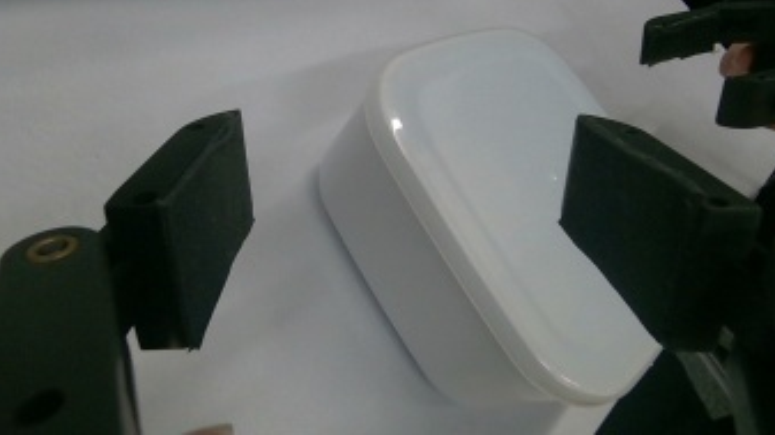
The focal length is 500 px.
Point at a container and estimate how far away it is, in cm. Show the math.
Position in the image: (444, 164)
Edge pixels: (435, 42), (519, 400)
Apparent size = sqrt((519 - 435)^2 + (400 - 42)^2) = 368 px
Real size ≈ 11.9 cm
Distance from the camera = focal length * real size / apparent size = 500 * 11.9 / 368 = 16.2 cm
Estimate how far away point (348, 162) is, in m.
0.172
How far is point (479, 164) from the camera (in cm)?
15.8
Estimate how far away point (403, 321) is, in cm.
18.0
